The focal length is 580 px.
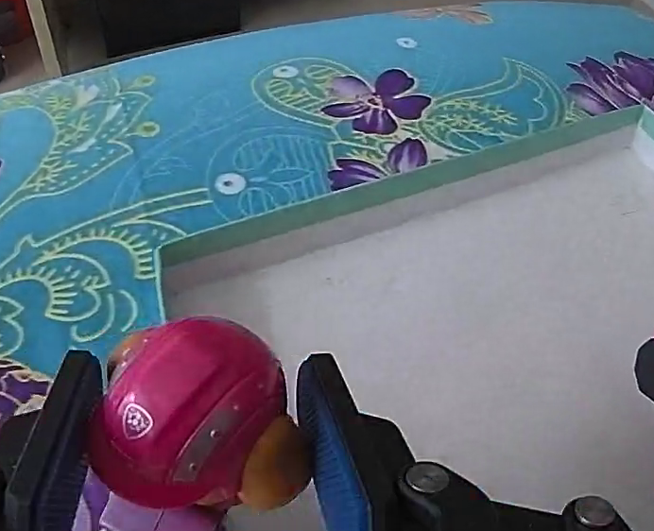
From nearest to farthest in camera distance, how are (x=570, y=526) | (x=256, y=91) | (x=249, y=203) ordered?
(x=570, y=526), (x=249, y=203), (x=256, y=91)

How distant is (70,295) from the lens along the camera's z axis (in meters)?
0.245

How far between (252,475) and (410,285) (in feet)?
0.546

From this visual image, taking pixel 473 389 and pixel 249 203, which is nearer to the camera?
pixel 473 389

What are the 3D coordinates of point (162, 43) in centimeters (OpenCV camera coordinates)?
(-35.4, -49.3, 118.3)

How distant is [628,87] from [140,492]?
40.0 centimetres

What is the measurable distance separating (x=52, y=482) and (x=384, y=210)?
0.690 feet

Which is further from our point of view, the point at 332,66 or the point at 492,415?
the point at 332,66

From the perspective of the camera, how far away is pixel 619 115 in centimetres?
30.0

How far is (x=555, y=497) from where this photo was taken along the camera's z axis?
7.56 inches

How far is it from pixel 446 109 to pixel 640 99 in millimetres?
153

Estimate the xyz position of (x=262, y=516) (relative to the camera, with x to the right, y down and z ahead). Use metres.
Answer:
(-0.019, 0.087, 0.187)

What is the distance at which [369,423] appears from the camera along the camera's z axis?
9.6 cm

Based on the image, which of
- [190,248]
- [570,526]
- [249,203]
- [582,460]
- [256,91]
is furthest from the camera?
[256,91]

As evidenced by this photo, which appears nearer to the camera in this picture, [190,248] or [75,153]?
[190,248]

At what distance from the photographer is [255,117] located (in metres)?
0.322

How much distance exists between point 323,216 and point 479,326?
0.083 m

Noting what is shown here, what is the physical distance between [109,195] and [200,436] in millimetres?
220

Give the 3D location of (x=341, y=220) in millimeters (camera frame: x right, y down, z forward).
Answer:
(7, -20, 258)

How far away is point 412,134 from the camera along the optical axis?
1.049ft

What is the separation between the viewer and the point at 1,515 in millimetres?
66

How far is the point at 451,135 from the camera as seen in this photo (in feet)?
1.057

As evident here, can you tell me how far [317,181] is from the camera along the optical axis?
295 mm
